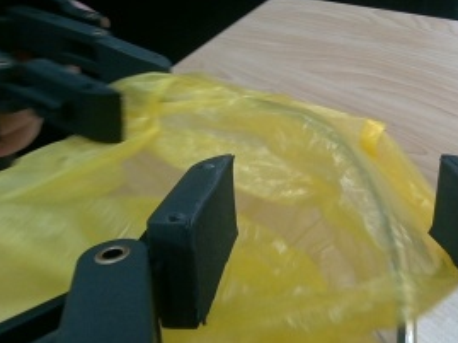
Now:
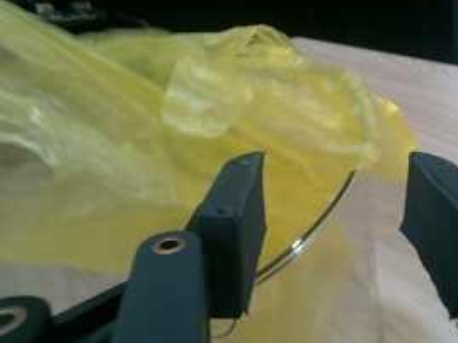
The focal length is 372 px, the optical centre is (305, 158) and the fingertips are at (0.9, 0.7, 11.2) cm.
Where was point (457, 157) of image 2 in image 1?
out of view
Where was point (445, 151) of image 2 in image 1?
[452, 128]
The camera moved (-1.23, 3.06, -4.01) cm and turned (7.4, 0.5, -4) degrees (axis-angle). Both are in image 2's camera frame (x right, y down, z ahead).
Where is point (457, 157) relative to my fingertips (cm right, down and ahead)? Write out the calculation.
Match in image 1: out of view, so can't triangulate
Estimated depth ≈ 34.1 cm
Right of the camera = (x − centre x) × depth / focal length = (457 − 305) × 34.1 / 372 = 13.9 cm
Down from the camera = (y − centre y) × depth / focal length = (157 − 158) × 34.1 / 372 = -0.1 cm
From the fingertips = (right, down, depth) − fingertips = (13.9, -0.1, 34.1) − (0.9, 0.7, 11.2) = (13.0, -0.8, 22.9) cm
If I closed now, would that point be between the fingertips? no
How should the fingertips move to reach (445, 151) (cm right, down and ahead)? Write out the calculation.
Match in image 1: (452, 128)
Lens distortion: small
Without the rotation = (452, 128) rotated by (-7.4, -0.5, 4) degrees = (448, 186)
Shift in y = 186 − 151 = 35 px
Pixels from centre = 186 − 158 = 28 px
Depth = (focal length × move down − pixels from centre × move ahead) / shift = (372 × 3.06 − 28 × (-4.01)) / 35 = (1138.32 − (-112.28)) / 35 = 1250.6 / 35 = 35.7 cm
Right of the camera = (x − centre x) × depth / focal length = (445 − 305) × 35.7 / 372 = 13.4 cm
Down from the camera = (y − centre y) × depth / focal length = (151 − 158) × 35.7 / 372 = -0.7 cm
From the fingertips = (right, down, depth) − fingertips = (13.4, -0.7, 35.7) − (0.9, 0.7, 11.2) = (12.5, -1.4, 24.5) cm
If I closed now, would that point be between the fingertips? no
